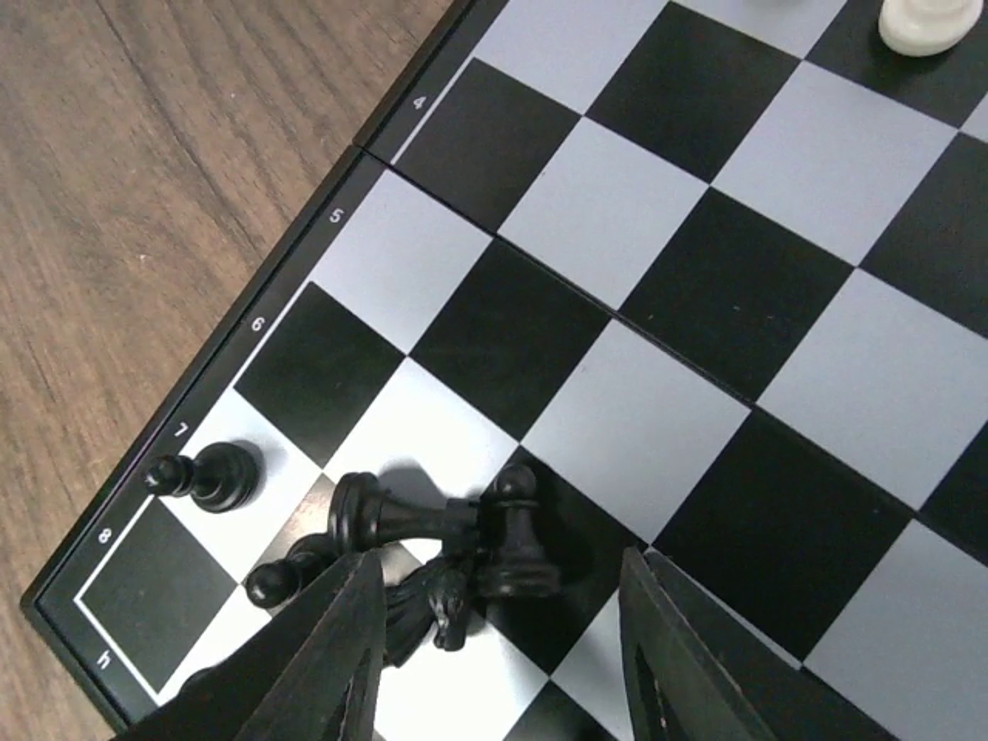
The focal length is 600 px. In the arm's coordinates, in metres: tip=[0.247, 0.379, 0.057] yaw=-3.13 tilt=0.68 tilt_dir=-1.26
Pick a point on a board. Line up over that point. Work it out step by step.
Board: pixel (650, 250)
Where the gripper would land: (524, 572)
Offset right in the picture ≈ 0.026 m
Offset up in the picture ≈ 0.063 m
Picture right, in the arm's axes = (cos(yaw), sin(yaw)) = (cos(-3.13), sin(-3.13)) = (-1.000, -0.012)
Picture up, in the arm's axes = (-sin(yaw), cos(yaw)) = (0.012, -1.000)
Move = offset right × picture right + offset up × picture up = 0.026 × (-1.000, -0.012) + 0.063 × (0.012, -1.000) = (-0.025, -0.063) m
Target = tip + move = (0.247, 0.379) + (-0.025, -0.063) = (0.222, 0.316) m
Length of the move = √((-0.025)² + (-0.063)²) = 0.068 m
Lined up to begin with (within 0.02 m)? 0.068 ≥ 0.02, so no
